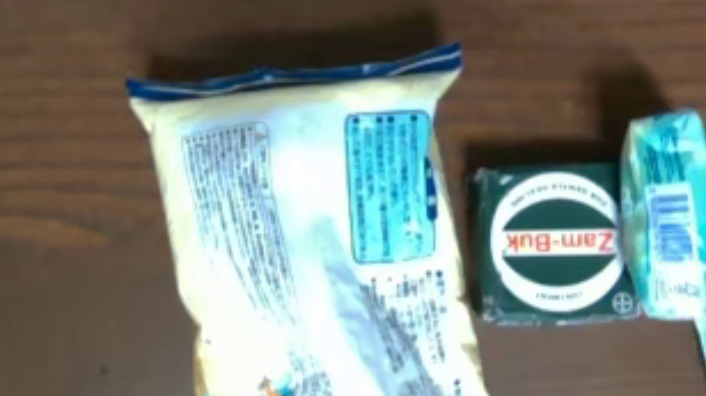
Q1. Does the point at column 503, row 117 lie farther from the camera than the point at column 326, row 360? (yes/no)
A1. Yes

Q2. Work out how far the point at column 503, row 117 is from the point at column 102, row 21.
A2. Around 18.4 cm, point to point.

Q3. what depth is the point at column 140, row 133 at
A3. Its depth is about 32.5 cm.

Q4. What is the distance between the camera and the point at column 672, row 374?
A4. Around 32.3 cm.

Q5. Calculate the distance from the point at column 326, row 360 to the point at column 140, row 133.
A5. Straight line: 13.0 cm.

Q6. Find the distance between the point at column 672, row 374 and the point at column 104, row 69.
A6. Somewhere around 28.1 cm.

Q7. How far off is the point at column 633, row 5 from whoever took this picture?
A7. Looks like 33.7 cm.

